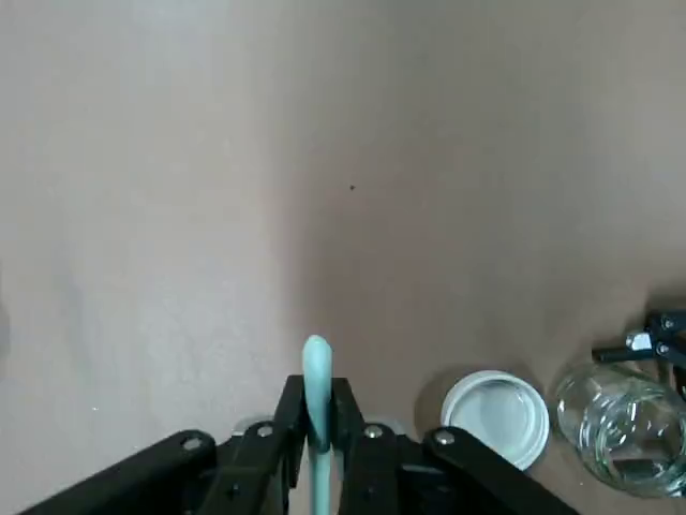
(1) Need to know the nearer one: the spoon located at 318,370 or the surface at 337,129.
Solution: spoon located at 318,370
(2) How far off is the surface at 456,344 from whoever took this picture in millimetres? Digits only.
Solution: 339
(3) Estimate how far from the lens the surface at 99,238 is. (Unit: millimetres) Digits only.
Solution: 322
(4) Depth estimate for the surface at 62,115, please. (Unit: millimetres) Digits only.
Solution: 315
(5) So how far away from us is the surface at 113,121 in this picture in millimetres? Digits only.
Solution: 317
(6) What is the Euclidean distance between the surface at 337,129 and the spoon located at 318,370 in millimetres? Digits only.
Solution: 230
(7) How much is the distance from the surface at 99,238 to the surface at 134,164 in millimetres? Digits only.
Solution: 64
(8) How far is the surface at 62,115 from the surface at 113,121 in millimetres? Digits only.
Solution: 38
